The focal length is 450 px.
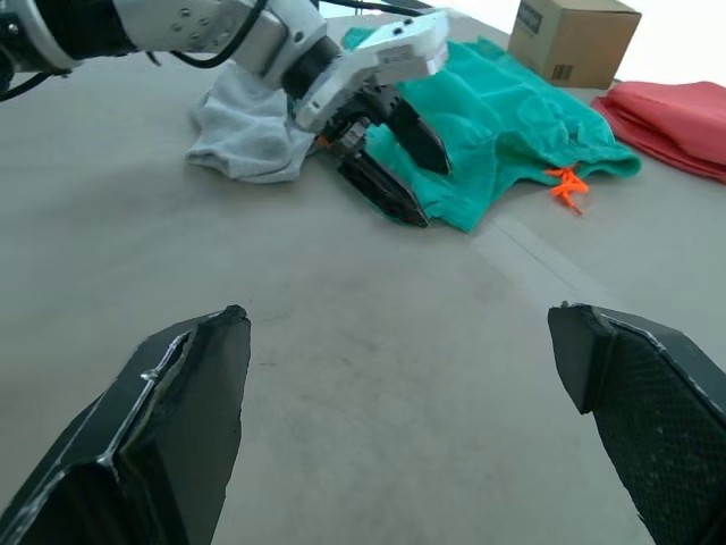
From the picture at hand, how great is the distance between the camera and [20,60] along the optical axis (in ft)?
0.939

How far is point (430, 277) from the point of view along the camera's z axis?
0.993 ft

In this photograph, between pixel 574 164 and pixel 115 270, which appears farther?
pixel 574 164

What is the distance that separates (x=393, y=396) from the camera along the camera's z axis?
0.772ft

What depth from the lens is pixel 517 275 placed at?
0.309 m

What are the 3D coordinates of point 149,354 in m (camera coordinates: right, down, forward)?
(-0.034, 0.014, 0.071)

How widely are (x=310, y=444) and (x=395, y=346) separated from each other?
0.245ft

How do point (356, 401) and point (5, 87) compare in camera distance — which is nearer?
point (356, 401)

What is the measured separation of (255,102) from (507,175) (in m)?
0.254

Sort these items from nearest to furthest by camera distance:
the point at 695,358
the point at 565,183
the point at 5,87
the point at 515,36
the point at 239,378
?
the point at 695,358
the point at 239,378
the point at 5,87
the point at 565,183
the point at 515,36

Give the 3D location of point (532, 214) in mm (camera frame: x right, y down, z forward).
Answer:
(139, -46, 362)

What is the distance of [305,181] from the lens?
37.8 centimetres

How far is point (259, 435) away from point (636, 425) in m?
0.181

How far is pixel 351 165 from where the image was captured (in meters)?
0.333

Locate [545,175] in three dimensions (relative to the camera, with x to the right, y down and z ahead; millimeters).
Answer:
(162, -84, 391)

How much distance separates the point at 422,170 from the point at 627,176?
202 mm

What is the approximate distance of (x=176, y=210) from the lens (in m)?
0.337

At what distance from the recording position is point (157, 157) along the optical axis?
391 millimetres

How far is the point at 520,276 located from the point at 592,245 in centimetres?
7.6

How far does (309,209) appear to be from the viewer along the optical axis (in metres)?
0.350

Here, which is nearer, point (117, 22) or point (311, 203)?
point (117, 22)

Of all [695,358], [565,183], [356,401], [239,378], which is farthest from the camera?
[565,183]

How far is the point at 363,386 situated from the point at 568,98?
40.1 cm
